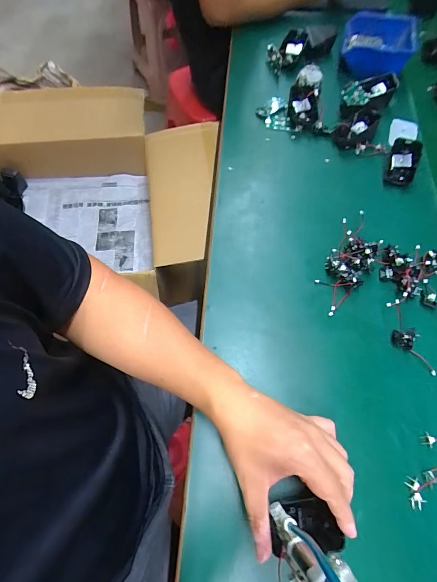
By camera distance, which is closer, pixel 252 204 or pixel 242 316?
pixel 242 316

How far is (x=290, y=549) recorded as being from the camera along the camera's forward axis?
0.718 ft

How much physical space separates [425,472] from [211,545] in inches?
9.40

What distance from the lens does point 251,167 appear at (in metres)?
0.515

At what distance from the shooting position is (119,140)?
70.1 centimetres

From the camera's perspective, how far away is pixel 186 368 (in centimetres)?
33.3

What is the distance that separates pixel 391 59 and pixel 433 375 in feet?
1.667

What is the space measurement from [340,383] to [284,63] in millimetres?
579

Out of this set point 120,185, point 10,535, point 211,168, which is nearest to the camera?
point 10,535

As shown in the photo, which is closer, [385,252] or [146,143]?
[385,252]

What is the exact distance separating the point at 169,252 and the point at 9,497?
649mm

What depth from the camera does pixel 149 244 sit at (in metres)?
0.748

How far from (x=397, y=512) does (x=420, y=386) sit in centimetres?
13.7

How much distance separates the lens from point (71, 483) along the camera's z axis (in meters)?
0.273

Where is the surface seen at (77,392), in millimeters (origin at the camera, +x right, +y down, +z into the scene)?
(-142, 103, 322)

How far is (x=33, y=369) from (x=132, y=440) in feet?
0.740

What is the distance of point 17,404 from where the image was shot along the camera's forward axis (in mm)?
218

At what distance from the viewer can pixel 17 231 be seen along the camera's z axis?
27.9cm

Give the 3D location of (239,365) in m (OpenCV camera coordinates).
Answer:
(0.025, 0.092, 0.393)

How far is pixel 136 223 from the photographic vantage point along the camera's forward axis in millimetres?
775

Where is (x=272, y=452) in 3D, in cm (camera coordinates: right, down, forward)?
(5.0, 14.8, 29.2)

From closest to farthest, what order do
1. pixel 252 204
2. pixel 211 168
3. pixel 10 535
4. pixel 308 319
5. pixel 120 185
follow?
1. pixel 10 535
2. pixel 308 319
3. pixel 252 204
4. pixel 211 168
5. pixel 120 185

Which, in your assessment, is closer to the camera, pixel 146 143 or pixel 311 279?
pixel 311 279
